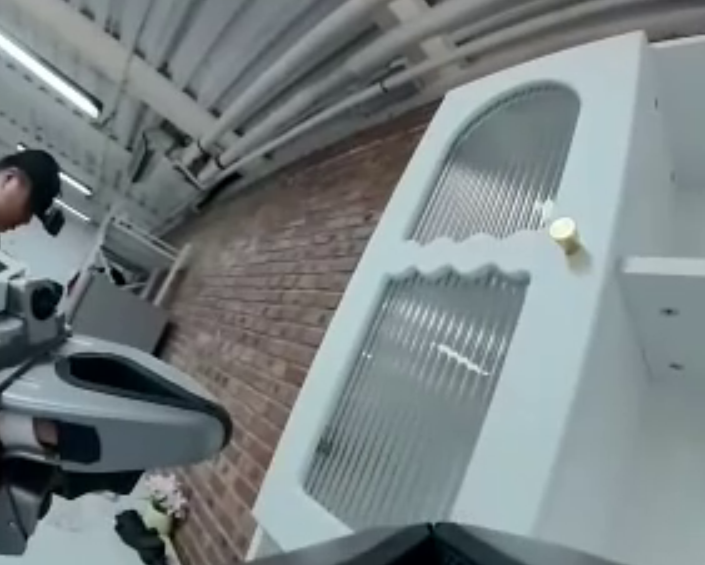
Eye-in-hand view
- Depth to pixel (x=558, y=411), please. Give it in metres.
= 0.199
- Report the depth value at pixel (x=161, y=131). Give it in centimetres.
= 329.2
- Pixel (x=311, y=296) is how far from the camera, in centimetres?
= 122.0
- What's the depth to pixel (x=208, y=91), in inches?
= 104.0
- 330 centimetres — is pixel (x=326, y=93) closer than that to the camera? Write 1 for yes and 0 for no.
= 1
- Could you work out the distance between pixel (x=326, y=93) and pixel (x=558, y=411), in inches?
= 64.9
